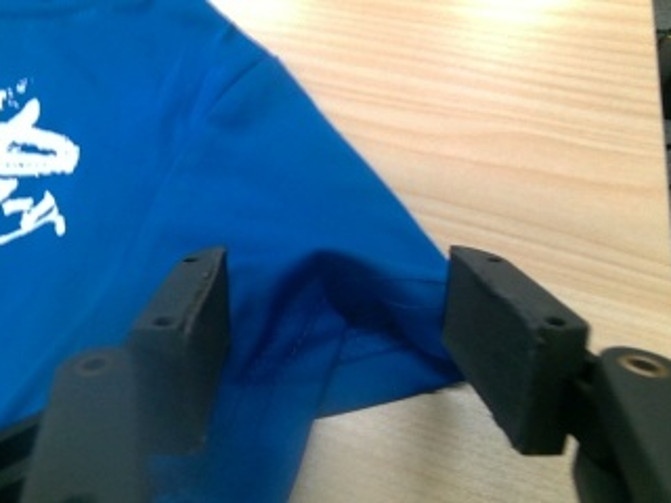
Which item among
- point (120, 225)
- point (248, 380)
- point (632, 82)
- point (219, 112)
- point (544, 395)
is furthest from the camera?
point (632, 82)

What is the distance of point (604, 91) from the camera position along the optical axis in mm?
180

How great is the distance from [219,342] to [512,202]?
0.348 feet

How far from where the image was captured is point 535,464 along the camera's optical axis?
112 millimetres

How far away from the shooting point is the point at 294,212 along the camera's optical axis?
5.48 inches

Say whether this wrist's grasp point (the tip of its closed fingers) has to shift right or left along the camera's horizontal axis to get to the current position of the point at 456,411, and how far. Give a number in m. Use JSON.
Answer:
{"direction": "right", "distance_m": 0.031}

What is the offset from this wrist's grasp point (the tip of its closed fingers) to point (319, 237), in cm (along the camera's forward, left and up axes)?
(0.8, 0.4, 1.0)

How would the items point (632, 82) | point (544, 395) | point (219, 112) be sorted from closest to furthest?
point (544, 395)
point (219, 112)
point (632, 82)

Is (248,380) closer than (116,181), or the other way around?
(248,380)

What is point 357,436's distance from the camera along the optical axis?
11.2 cm

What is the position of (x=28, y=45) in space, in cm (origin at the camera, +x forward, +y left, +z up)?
(17.6, 12.6, 8.5)

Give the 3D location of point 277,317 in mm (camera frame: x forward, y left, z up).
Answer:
(107, 14, -16)

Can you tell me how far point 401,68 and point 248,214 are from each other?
9.1 centimetres

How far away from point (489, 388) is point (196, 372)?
50mm

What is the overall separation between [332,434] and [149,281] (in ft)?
0.21

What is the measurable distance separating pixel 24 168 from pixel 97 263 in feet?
0.16

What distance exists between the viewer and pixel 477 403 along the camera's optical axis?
11.9 centimetres

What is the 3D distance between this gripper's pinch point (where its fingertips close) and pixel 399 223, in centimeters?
3.6

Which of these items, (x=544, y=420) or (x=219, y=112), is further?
(x=219, y=112)

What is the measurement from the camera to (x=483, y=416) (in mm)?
117

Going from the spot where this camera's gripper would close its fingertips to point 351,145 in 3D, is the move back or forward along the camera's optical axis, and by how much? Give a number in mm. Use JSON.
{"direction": "forward", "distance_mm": 42}

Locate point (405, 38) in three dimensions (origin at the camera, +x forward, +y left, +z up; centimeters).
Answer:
(19.2, -2.9, 8.9)

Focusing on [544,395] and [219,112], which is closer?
[544,395]

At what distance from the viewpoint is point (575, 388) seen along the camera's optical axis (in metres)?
0.07

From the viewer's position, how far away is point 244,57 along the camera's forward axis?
16.9cm

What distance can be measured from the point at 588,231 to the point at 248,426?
11.6 cm

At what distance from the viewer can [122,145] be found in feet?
0.49
